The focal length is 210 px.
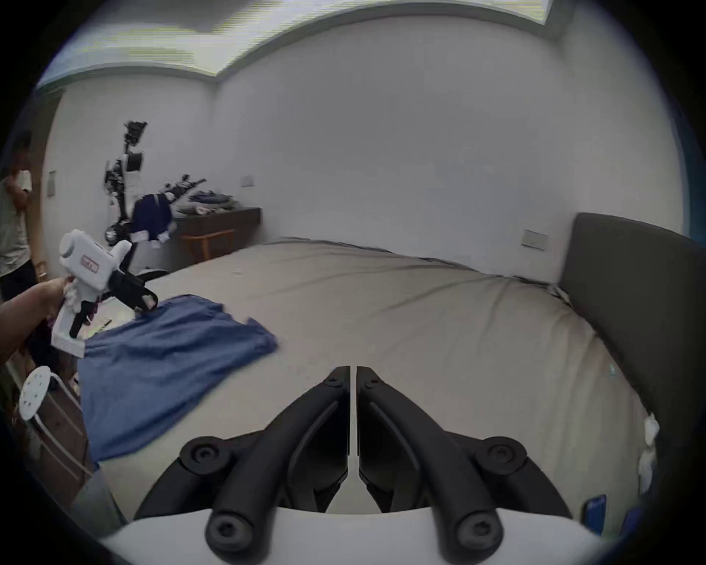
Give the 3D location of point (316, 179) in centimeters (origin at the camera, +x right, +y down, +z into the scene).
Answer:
(-25.6, -71.9, 132.6)

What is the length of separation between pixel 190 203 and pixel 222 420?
5.758 feet

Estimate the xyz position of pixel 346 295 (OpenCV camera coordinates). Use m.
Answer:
(-0.022, 0.043, 0.698)

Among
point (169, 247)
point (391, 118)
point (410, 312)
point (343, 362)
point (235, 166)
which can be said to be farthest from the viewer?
point (235, 166)

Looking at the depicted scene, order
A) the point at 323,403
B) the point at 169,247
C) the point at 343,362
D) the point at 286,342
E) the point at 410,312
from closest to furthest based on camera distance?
the point at 323,403 < the point at 343,362 < the point at 286,342 < the point at 410,312 < the point at 169,247

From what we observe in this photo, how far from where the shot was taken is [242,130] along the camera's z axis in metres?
1.402

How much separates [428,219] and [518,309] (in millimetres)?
706

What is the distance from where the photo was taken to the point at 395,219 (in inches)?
47.95

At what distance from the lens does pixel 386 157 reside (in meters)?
1.096

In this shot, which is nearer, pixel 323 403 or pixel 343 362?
pixel 323 403

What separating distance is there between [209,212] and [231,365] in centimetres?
137.1

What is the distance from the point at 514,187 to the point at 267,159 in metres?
1.743

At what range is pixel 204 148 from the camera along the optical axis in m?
1.655

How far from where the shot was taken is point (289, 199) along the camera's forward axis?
1.465m

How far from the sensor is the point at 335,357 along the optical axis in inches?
16.81

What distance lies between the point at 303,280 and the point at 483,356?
0.656 metres

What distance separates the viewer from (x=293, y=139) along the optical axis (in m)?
1.275

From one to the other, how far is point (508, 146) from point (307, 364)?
54.05 inches

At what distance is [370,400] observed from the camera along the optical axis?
0.077 meters

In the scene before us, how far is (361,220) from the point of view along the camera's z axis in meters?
1.310

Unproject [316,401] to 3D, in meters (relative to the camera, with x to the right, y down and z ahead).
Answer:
(-0.015, 0.048, 0.076)

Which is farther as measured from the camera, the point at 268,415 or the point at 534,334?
the point at 534,334
